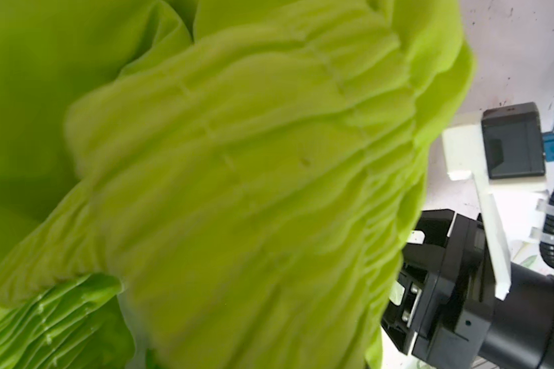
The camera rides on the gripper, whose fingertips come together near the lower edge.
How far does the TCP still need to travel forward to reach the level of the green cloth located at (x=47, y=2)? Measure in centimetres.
Still 5.7 centimetres.
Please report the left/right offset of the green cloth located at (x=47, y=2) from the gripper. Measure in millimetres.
Approximately 85 millimetres to the left.
